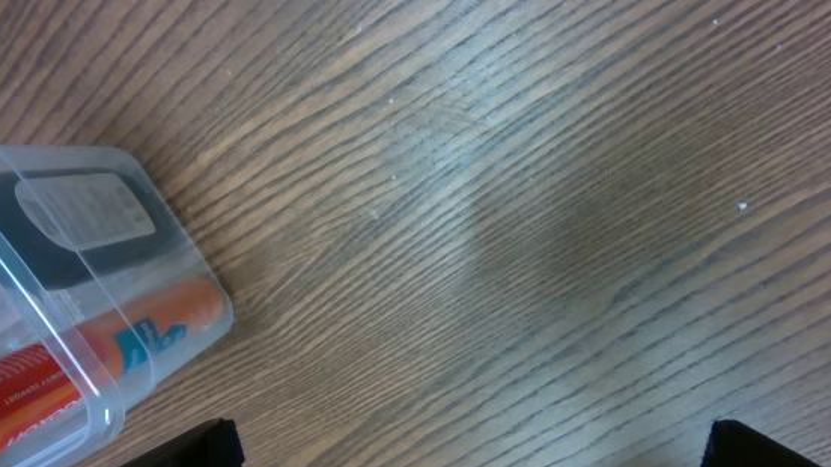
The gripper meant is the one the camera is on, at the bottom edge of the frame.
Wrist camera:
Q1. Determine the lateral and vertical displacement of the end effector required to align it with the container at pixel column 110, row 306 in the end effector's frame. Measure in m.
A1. The in-plane displacement from the gripper axis to the container at pixel column 110, row 306 amounts to 0.148 m to the left and 0.026 m down.

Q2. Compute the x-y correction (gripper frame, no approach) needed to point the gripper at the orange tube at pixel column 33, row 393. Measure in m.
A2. Move 0.154 m to the left and 0.041 m down.

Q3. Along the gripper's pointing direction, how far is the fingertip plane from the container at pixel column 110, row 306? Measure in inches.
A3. About 4.1 in along the axis.

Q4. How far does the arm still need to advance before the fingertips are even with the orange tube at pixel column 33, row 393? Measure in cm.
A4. Looks like 6.6 cm.

